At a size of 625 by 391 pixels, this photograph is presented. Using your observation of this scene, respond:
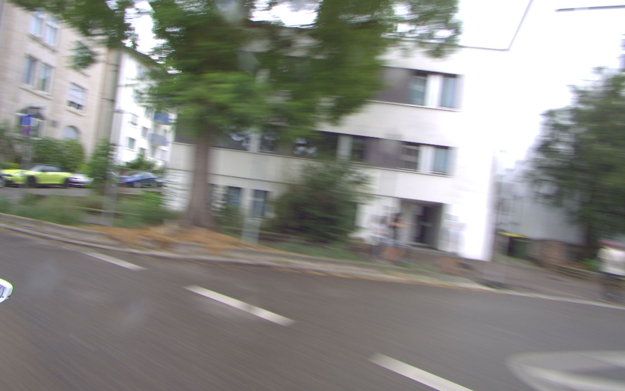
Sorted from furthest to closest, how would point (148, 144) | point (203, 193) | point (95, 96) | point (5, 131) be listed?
1. point (148, 144)
2. point (95, 96)
3. point (5, 131)
4. point (203, 193)

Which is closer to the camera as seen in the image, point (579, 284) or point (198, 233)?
point (198, 233)

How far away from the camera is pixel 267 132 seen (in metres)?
8.05

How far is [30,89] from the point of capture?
78.8 feet

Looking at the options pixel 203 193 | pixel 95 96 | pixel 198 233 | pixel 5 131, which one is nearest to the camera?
pixel 198 233

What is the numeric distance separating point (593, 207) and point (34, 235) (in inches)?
796

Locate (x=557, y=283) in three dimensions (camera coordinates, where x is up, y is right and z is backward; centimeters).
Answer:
(-277, 880, -1162)

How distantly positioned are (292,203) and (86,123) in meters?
29.2

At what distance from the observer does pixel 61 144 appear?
24800mm

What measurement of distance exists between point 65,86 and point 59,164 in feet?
25.3

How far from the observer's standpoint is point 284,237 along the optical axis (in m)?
11.8

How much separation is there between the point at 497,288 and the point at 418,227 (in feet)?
47.4

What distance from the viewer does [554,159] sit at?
1525 cm

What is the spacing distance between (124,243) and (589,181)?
1821 cm

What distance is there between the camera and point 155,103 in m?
7.81

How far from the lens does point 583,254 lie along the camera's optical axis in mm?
16326

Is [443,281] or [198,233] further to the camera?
[443,281]

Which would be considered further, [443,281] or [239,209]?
[239,209]

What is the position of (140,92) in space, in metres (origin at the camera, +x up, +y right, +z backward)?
(2.30, -3.69, -6.84)

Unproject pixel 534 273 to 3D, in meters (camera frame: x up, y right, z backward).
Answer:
(-2.84, 9.37, -13.68)

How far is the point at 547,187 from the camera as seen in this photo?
18.3 metres

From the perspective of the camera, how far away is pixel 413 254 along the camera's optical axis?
14632 mm

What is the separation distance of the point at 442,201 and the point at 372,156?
3.93 m
